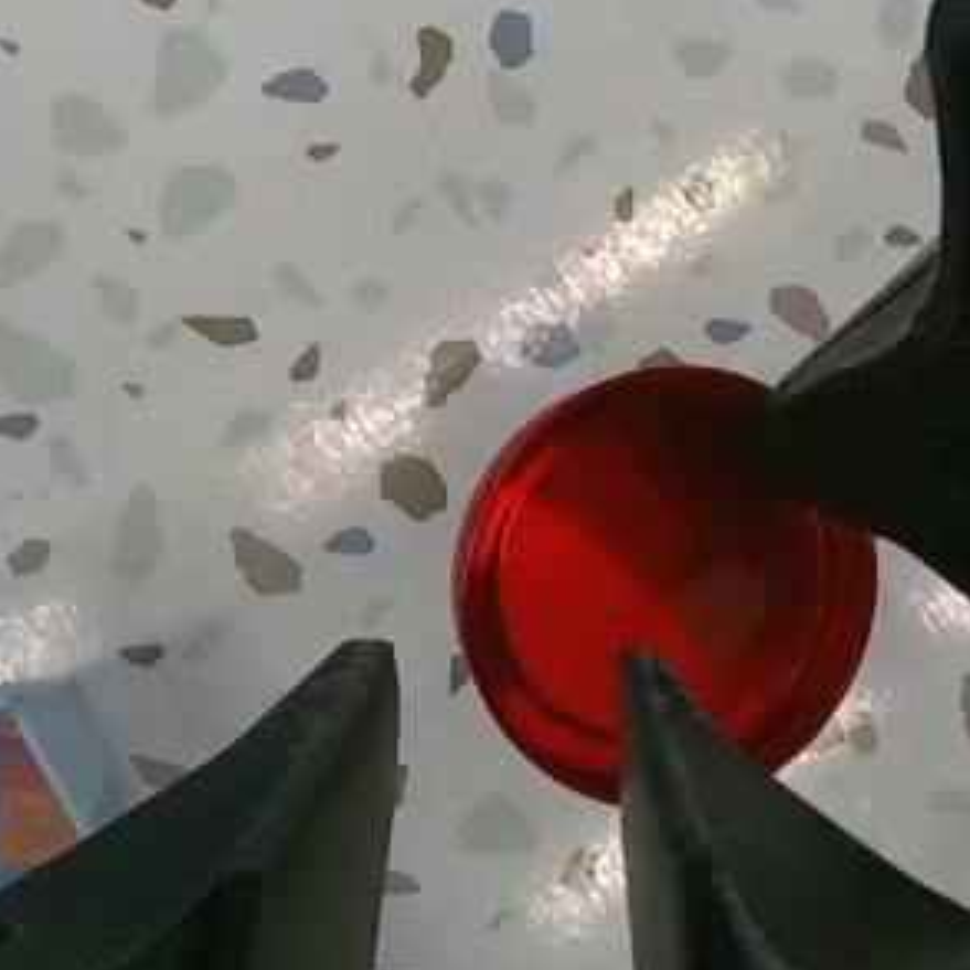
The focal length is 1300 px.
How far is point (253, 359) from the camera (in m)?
0.319
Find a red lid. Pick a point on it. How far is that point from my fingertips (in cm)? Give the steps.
Where the fingertips would meet: at (502, 671), depth ≈ 14.8 cm
Red lid: at (624, 531), depth ≈ 19.4 cm
Forward = object depth − fingertip depth = 19.4 − 14.8 = 4.6 cm
Right of the fingertips ≈ 1.6 cm
Down from the fingertips ≈ -1.3 cm
Total distance = √(forward² + right² + down²) = √(4.6² + 1.6² + (-1.3)²) = 5.0 cm
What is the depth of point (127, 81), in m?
0.321
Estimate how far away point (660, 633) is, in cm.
19.6
